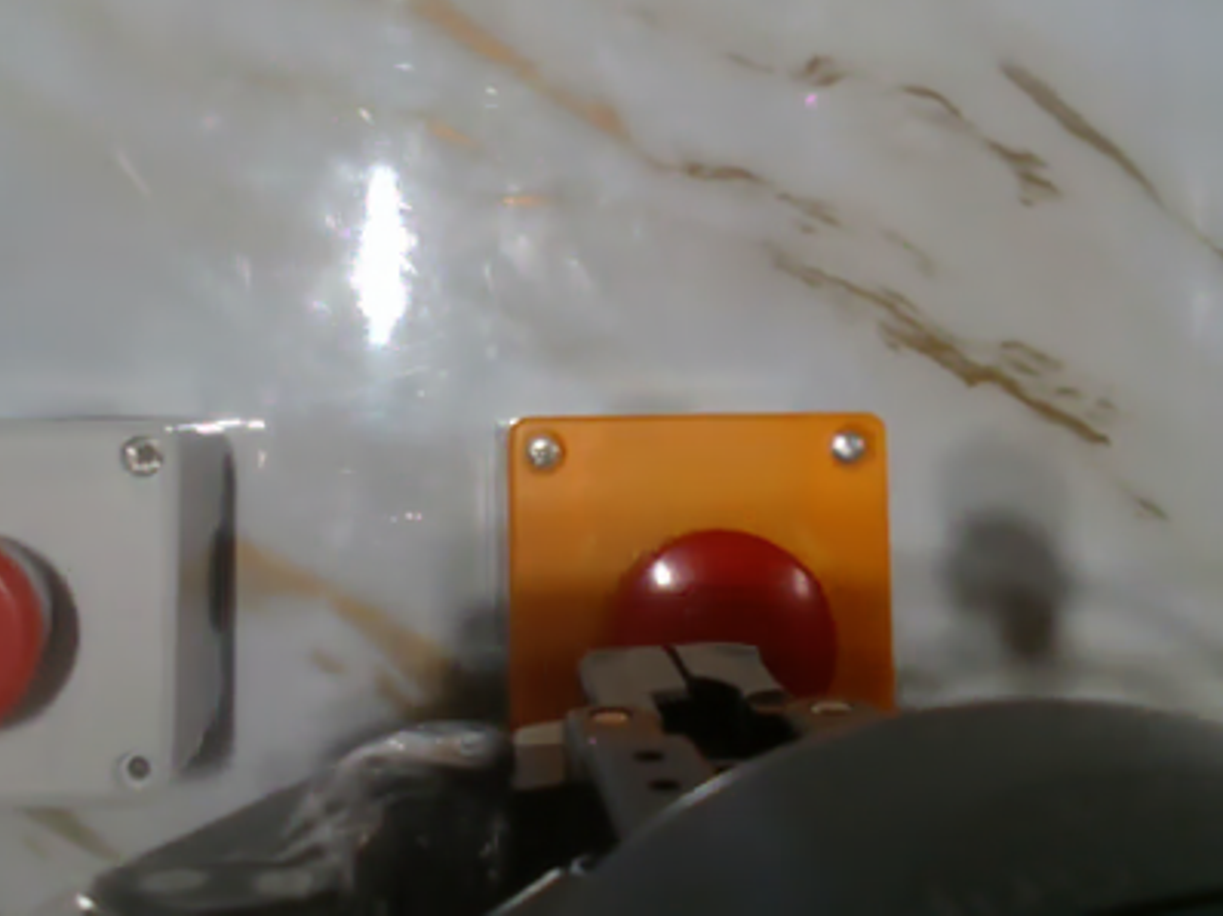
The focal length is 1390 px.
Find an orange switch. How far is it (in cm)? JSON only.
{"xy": [696, 521], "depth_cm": 26.2}
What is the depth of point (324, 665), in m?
0.326
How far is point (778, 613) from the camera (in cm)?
24.0
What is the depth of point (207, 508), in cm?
29.8
